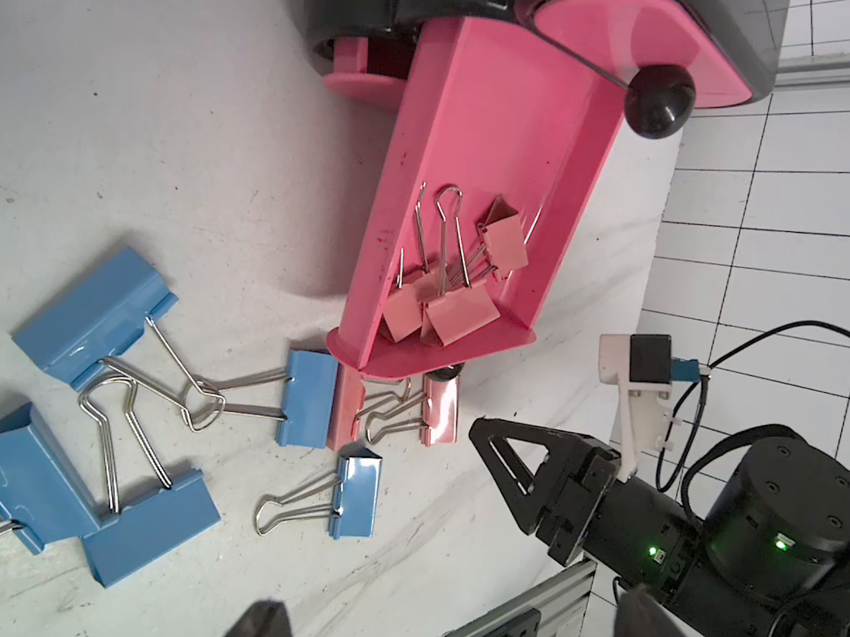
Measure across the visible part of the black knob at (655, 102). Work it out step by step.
Physical size: about 2.9 cm
Opposite edges: (625, 102), (694, 102)
Size in pixels = 694 - 625 = 69 px
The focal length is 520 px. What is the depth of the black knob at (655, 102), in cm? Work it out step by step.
Depth = focal length * physical size / size in pixels = 520 * 2.9 / 69 = 21.9 cm
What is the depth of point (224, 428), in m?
0.266
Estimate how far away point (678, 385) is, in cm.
34.6
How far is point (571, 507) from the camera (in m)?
0.306
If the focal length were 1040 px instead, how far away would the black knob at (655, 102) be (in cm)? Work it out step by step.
Depth = focal length * physical size / size in pixels = 1040 * 2.9 / 69 = 43.7 cm
